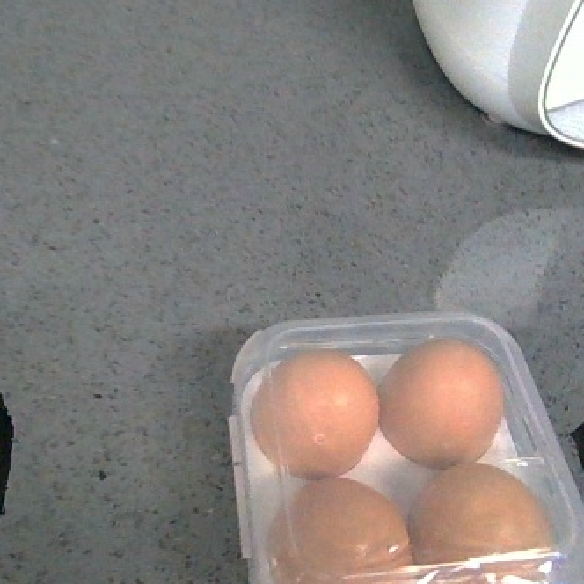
In camera coordinates, the egg at (313, 416) has a depth of 21.9 cm.
The true width of the egg at (313, 416) is 4.0 cm.
